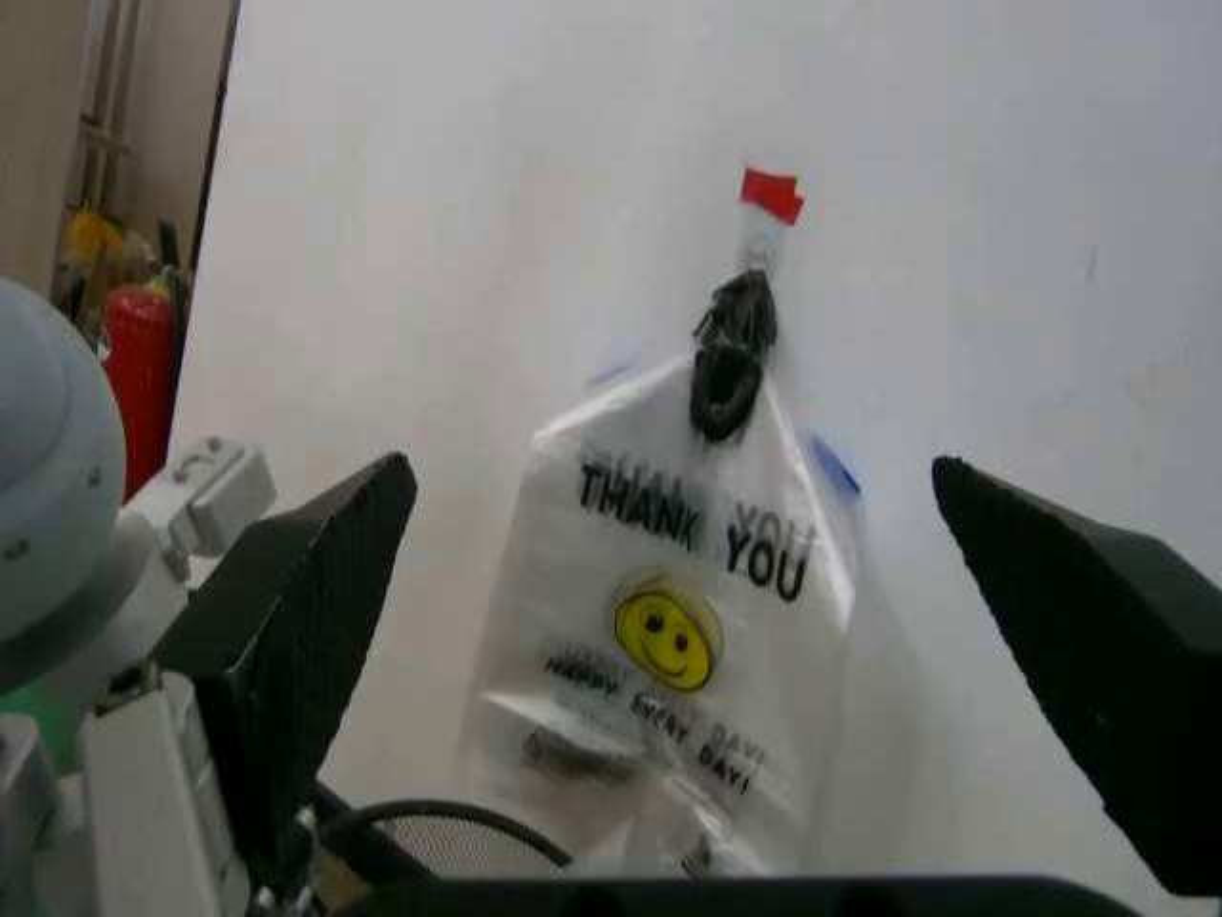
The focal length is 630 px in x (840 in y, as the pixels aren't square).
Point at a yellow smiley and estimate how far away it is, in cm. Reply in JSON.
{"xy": [669, 629], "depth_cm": 59.0}
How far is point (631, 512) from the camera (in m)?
0.595
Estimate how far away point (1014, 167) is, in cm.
51.6
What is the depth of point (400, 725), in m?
0.742
